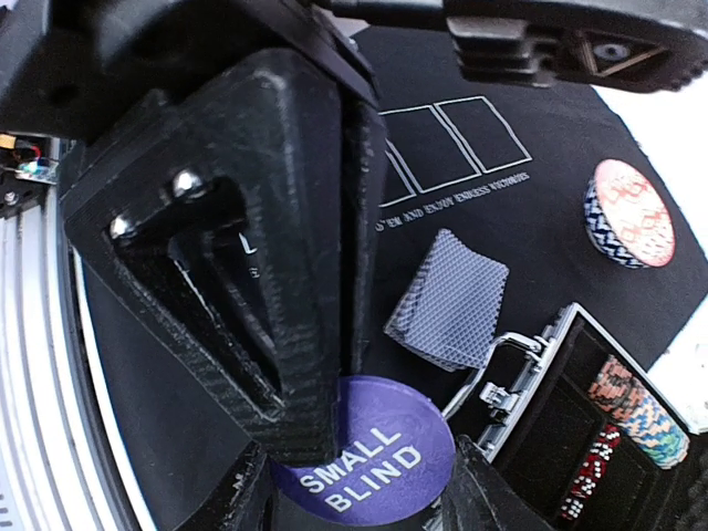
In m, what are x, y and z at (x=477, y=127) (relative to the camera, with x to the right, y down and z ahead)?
(0.128, -0.143, 0.366)

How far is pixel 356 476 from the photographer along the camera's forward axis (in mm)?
81

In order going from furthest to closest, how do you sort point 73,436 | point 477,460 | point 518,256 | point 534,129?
point 534,129
point 518,256
point 73,436
point 477,460

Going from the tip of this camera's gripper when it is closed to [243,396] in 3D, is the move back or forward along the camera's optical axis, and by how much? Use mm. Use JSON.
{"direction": "back", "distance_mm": 20}

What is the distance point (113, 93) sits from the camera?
0.046 m

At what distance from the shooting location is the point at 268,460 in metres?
0.080

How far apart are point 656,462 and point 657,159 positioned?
0.436 m

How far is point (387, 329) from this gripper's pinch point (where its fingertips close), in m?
0.164

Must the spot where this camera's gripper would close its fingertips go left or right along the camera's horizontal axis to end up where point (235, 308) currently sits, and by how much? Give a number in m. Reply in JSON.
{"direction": "left", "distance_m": 0.030}

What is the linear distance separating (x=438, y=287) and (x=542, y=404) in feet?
0.364

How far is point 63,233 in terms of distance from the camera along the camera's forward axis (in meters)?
0.256

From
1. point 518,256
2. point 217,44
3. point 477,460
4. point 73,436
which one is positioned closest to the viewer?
point 217,44

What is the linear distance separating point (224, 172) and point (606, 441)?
334mm

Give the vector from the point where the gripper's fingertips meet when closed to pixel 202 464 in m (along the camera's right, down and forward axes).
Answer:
(-0.097, 0.074, 0.108)

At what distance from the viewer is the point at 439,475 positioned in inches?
2.85

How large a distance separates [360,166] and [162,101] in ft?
0.147

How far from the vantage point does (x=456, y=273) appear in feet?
0.863

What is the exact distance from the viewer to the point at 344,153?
0.268ft

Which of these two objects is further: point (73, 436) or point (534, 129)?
point (534, 129)

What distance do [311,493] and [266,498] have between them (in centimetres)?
2.2

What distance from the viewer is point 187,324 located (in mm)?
73

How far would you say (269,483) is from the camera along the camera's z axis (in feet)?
0.231

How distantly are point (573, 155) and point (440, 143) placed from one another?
0.588ft

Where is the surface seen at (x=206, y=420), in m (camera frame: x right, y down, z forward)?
(-0.096, 0.100, 0.214)

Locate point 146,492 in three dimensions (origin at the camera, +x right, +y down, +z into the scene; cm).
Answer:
(-13.1, 14.3, 18.1)

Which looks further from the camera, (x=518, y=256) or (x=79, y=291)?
(x=518, y=256)

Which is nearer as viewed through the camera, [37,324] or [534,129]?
[37,324]
